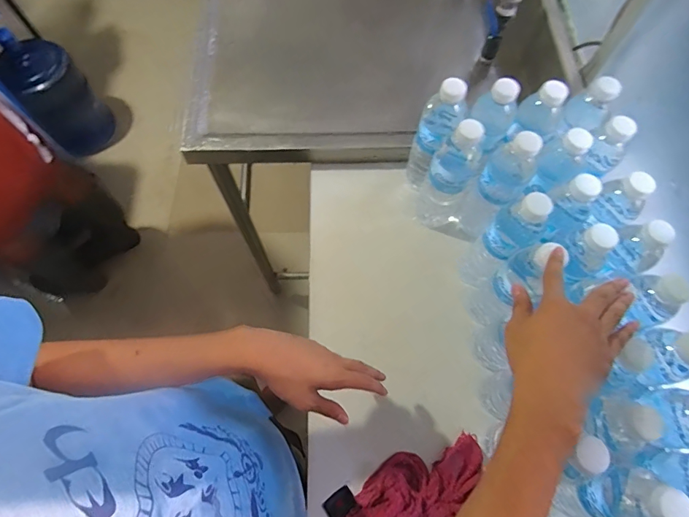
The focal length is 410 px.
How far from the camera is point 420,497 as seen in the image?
518 mm

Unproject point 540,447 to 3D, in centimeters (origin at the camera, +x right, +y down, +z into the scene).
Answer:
(14.6, 14.0, 30.6)

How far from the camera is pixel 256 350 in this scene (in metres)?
0.405

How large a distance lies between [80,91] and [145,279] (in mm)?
752

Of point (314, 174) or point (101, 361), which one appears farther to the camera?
point (314, 174)

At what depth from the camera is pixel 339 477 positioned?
1.793 ft

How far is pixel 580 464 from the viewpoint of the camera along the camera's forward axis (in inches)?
14.29

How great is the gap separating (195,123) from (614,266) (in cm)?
66.4

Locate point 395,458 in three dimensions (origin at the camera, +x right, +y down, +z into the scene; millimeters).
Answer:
(67, 265, 547)

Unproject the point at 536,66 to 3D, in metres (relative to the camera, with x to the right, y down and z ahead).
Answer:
(0.345, -0.346, 0.740)

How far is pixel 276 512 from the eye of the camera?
407 millimetres

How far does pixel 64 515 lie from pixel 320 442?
0.395m

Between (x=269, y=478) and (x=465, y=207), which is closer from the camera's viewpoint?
(x=269, y=478)

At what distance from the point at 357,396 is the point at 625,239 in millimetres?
395

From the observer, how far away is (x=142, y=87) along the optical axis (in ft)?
6.473

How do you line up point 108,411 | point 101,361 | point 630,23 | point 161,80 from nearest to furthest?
1. point 108,411
2. point 101,361
3. point 630,23
4. point 161,80

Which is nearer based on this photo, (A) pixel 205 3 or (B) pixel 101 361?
(B) pixel 101 361

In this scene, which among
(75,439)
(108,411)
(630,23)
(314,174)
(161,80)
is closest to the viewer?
(75,439)

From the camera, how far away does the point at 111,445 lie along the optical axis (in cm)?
25.3

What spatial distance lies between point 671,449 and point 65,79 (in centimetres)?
193.0

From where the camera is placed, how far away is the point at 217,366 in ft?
1.307

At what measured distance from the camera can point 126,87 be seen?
201.2 cm

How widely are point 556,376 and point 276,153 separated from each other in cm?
54.7
